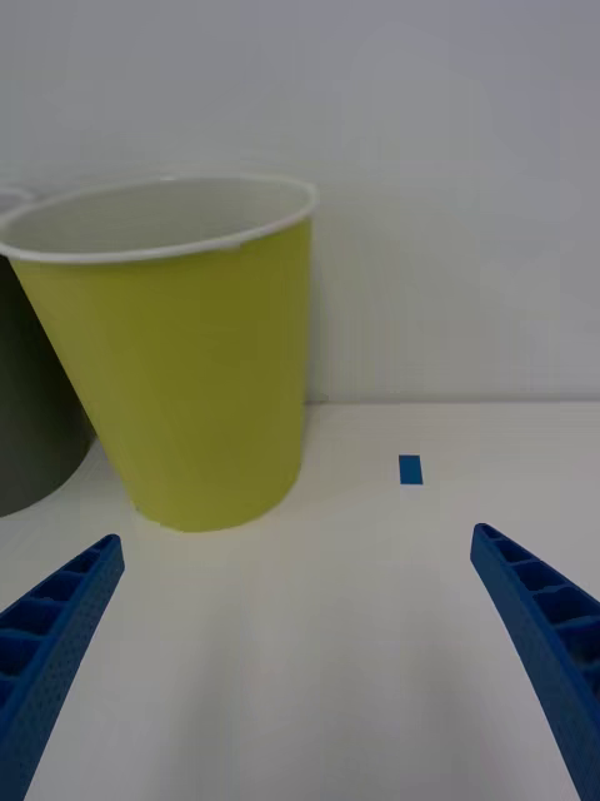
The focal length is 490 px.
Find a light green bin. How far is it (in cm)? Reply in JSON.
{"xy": [186, 349], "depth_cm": 27.8}
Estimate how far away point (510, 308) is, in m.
0.45
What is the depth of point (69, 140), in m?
0.40
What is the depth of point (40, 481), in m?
0.42
